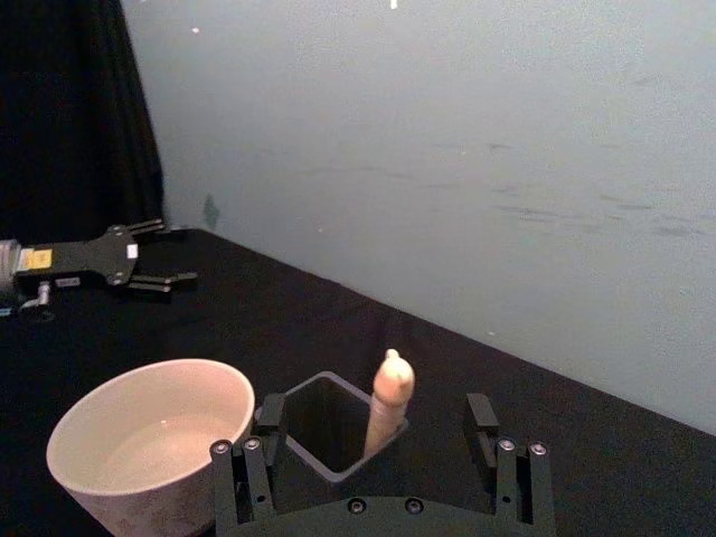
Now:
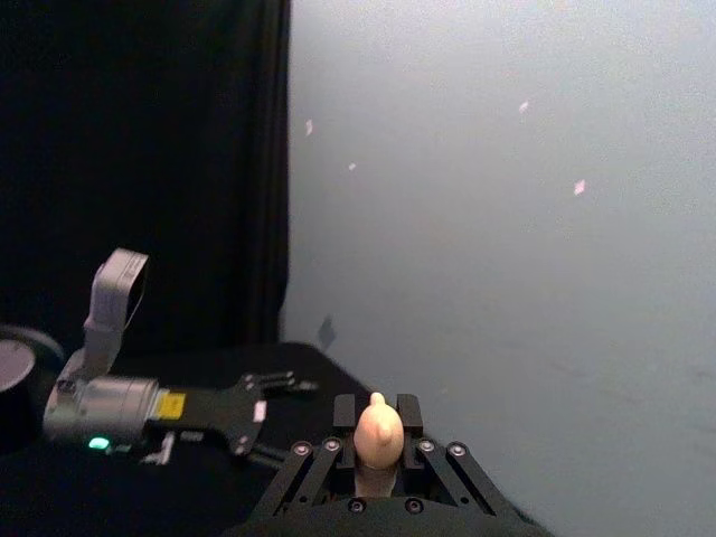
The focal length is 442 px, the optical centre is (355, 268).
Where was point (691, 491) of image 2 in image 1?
[496, 242]
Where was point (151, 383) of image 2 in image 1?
[9, 243]
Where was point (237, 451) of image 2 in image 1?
[115, 282]
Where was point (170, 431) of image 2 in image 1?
[43, 280]
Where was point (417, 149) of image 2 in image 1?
out of view
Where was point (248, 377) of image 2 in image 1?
[117, 228]
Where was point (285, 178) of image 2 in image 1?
[131, 58]
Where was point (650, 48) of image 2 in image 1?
out of view
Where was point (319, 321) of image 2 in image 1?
[201, 203]
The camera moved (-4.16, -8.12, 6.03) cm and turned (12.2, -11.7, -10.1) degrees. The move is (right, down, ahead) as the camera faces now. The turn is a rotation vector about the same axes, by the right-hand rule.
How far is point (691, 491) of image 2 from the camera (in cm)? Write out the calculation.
In image 1: (496, 242)
Lens distortion: small
Without the rotation = (496, 242) rotated by (-12.2, 11.7, 10.1) degrees = (601, 375)
Parallax in y = 375 - 491 = -116 px
Pixels from centre = 375 - 268 = 107 px
Depth = (focal length × move down - pixels from centre × move ahead) / parallax = (442 × (-8.12) - 107 × 6.03) / (-116) = (-3589.04 - 645.21) / (-116) = -4234.25 / (-116) = 36.5 cm
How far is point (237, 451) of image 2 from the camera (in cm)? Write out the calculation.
In image 1: (115, 282)
Lens distortion: small
Without the rotation = (115, 282) rotated by (-12.2, 11.7, 10.1) degrees = (211, 340)
Parallax in y = 340 - 451 = -111 px
Pixels from centre = 340 - 268 = 72 px
Depth = (focal length × move down - pixels from centre × move ahead) / parallax = (442 × (-8.12) - 72 × 6.03) / (-111) = (-3589.04 - 434.16) / (-111) = -4023.2 / (-111) = 36.2 cm
